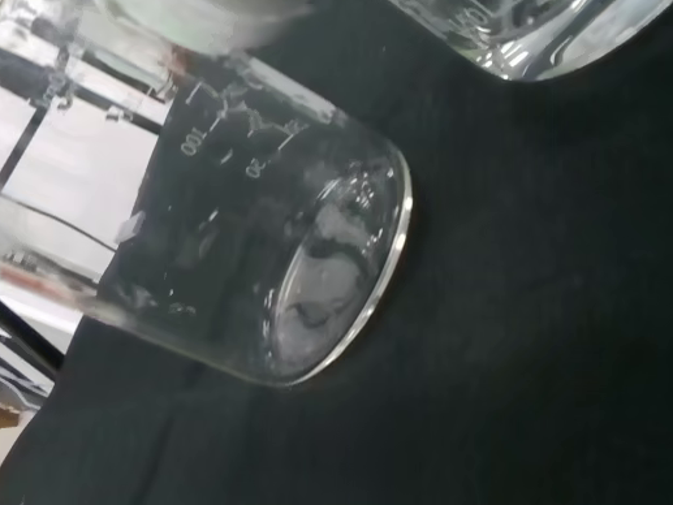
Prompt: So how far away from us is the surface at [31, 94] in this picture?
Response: The distance between the lens and the surface at [31, 94] is 133 mm.

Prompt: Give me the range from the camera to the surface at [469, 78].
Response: In this image, the depth of the surface at [469, 78] is roughly 169 mm.

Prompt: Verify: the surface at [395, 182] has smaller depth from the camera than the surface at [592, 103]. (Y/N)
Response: N.

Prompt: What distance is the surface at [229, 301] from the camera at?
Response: In this image, the depth of the surface at [229, 301] is roughly 160 mm.

